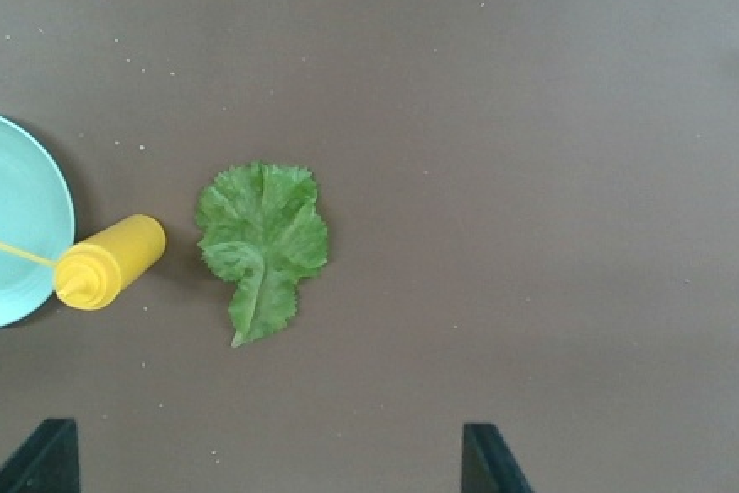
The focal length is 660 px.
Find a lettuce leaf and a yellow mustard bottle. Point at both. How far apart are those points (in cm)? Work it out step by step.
Lettuce leaf: pixel (265, 230), depth ≈ 57.9 cm
Yellow mustard bottle: pixel (100, 265), depth ≈ 45.1 cm
Offset in the image plane ≈ 10.6 cm
Depth offset = 57.9 - 45.1 = 12.8 cm
Distance = √(offset in the image plane² + depth offset²) = √(10.6² + 12.8²) = 16.6 cm
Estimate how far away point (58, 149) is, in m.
0.587
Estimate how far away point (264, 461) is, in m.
0.620
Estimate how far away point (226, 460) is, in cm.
62.0
